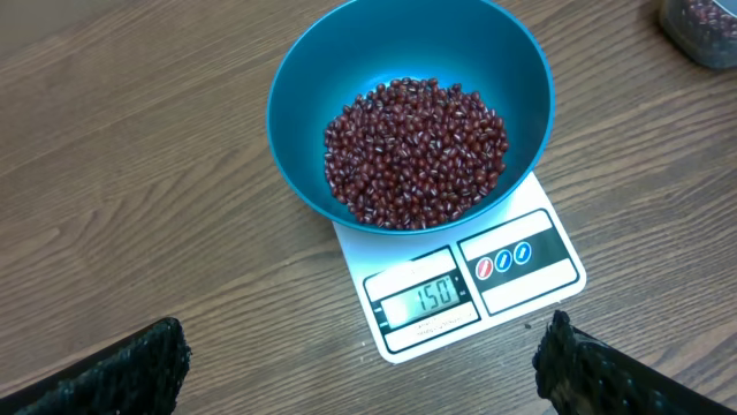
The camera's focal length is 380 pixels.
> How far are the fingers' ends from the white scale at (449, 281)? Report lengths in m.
0.179
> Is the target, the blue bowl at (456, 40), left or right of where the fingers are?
right
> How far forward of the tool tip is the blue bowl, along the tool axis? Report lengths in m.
0.217
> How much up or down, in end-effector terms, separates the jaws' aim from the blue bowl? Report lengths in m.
up: 0.063
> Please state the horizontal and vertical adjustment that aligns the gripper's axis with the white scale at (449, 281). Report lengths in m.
right: 0.057 / down: 0.090
